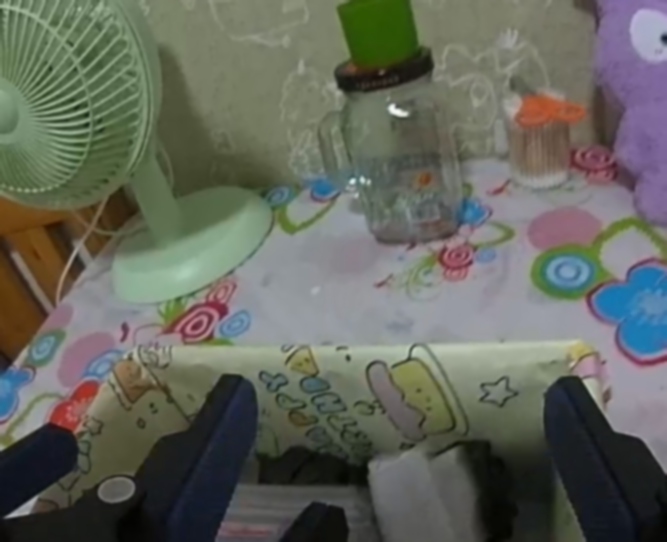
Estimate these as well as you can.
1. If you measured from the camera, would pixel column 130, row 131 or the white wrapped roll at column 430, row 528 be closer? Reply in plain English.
Pretty sure it's the white wrapped roll at column 430, row 528.
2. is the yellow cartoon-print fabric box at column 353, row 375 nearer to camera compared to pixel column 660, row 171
yep
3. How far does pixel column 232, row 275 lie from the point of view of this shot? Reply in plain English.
Roughly 444 millimetres.
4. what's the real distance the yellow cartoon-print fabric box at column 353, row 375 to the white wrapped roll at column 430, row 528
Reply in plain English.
Approximately 63 millimetres.
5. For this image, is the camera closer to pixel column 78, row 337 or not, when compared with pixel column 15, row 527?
nope
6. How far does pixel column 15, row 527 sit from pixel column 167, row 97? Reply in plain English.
530 millimetres
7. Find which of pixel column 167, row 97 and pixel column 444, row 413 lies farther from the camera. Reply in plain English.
pixel column 167, row 97
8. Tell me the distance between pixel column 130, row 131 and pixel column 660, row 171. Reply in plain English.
About 378 millimetres apart.
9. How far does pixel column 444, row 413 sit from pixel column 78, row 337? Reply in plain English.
370 millimetres or so.
